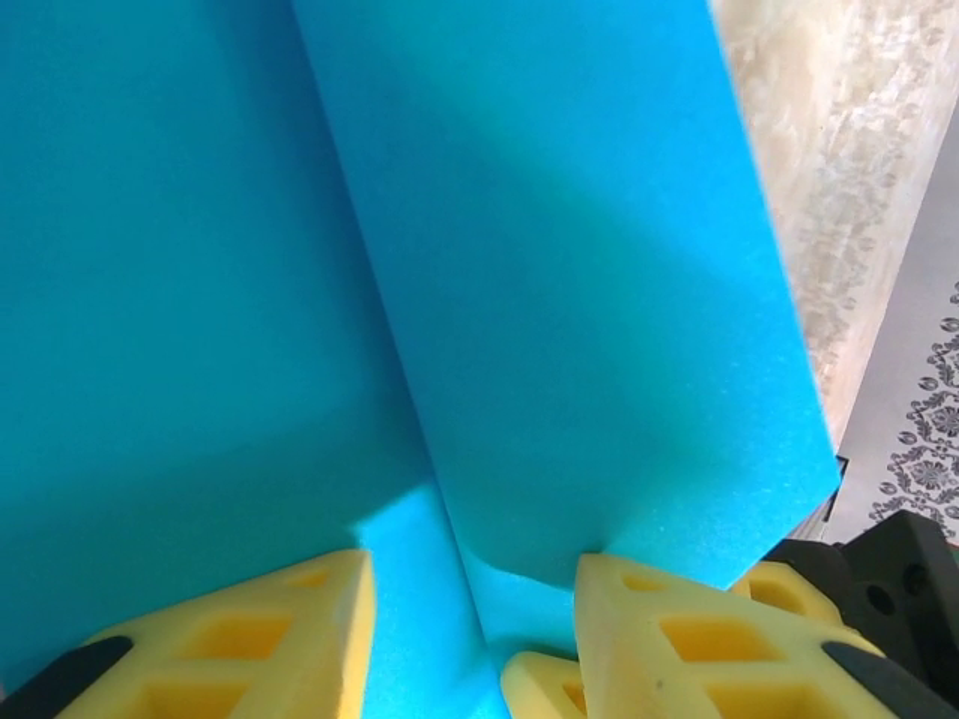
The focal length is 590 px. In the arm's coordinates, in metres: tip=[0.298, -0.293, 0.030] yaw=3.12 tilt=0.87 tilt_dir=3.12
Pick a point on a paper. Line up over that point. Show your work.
Paper: at (525, 270)
Where the gripper would land: (440, 557)
Offset right in the picture ≈ 0.009 m
Offset up in the picture ≈ 0.049 m
Picture right, in the arm's axes = (cos(yaw), sin(yaw)) = (cos(3.12), sin(3.12)) = (-1.000, 0.022)
Picture up, in the arm's axes = (-sin(yaw), cos(yaw)) = (-0.022, -1.000)
Move = offset right · picture right + offset up · picture up = 0.009 · (-1.000, 0.022) + 0.049 · (-0.022, -1.000) = (-0.010, -0.049) m
New position = tip + move = (0.298, -0.293) + (-0.010, -0.049) = (0.288, -0.342) m
Distance to move = √((-0.010)² + (-0.049)²) = 0.050 m
Lined up already (within 0.02 m)? 0.050 ≥ 0.02, so no
